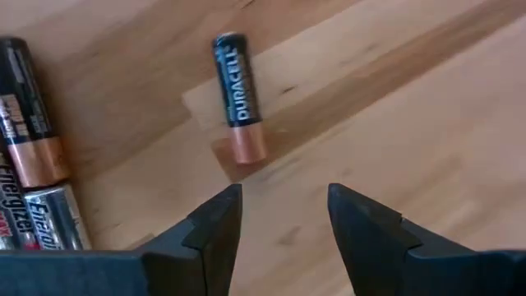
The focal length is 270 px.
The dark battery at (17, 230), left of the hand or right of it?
left
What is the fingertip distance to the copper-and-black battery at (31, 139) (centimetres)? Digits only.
9.4
